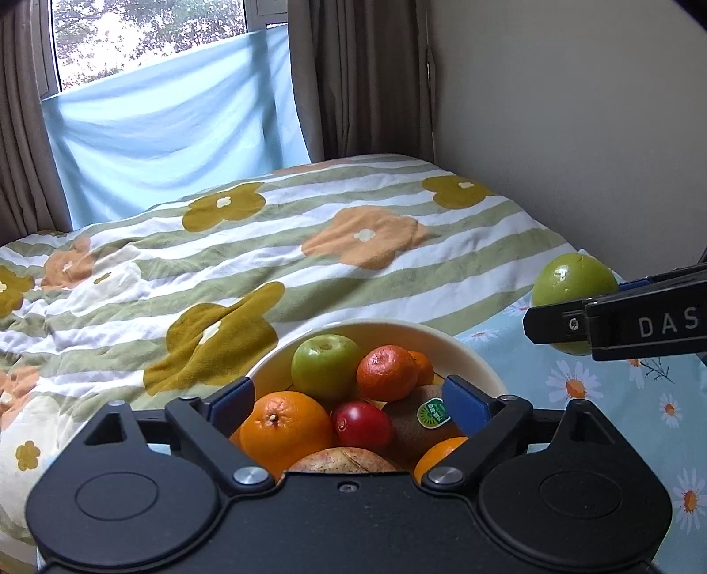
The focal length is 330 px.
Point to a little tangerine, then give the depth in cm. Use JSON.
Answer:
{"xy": [387, 373], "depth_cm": 20.3}

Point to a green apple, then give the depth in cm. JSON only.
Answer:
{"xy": [327, 367], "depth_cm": 21.6}

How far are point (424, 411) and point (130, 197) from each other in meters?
1.487

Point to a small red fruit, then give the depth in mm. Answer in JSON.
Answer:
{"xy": [363, 426], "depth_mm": 182}

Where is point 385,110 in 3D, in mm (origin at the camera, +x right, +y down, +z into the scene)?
(157, -828, 1212)

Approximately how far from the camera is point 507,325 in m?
0.302

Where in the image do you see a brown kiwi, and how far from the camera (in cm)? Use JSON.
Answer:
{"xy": [420, 417], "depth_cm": 19.2}

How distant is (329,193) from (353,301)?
1.524 ft

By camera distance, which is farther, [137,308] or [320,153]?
[320,153]

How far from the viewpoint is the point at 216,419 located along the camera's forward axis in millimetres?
111

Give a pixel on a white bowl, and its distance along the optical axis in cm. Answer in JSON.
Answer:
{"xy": [450, 356], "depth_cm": 24.3}

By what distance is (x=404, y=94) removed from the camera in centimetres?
117.8

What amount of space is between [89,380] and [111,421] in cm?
62.2

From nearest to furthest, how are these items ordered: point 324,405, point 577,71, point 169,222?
point 324,405
point 577,71
point 169,222

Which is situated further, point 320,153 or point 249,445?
point 320,153

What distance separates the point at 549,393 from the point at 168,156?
1.472 metres

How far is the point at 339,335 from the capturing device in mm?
239

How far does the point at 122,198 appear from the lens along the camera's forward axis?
113.9cm

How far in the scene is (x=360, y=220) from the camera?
31.49 inches

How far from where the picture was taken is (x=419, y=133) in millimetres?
1265

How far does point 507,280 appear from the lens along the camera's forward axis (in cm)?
59.1

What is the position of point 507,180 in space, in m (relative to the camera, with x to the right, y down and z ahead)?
(0.552, -0.436, 0.993)
